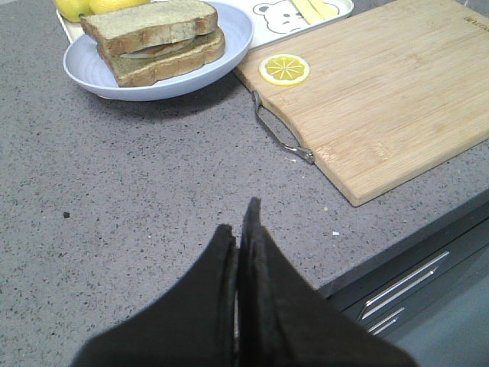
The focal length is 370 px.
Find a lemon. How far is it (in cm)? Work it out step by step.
Location: (284, 69)
Edge pixels: (259, 69), (309, 69)
Size in the image = 309 - 259 = 50 px
Actual size ≈ 5.8 cm
Depth = focal length × actual size / size in the image = 370 × 5.8 / 50 = 42.9 cm
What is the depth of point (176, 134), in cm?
40.3
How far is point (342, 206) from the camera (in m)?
0.335
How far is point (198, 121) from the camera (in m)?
0.414
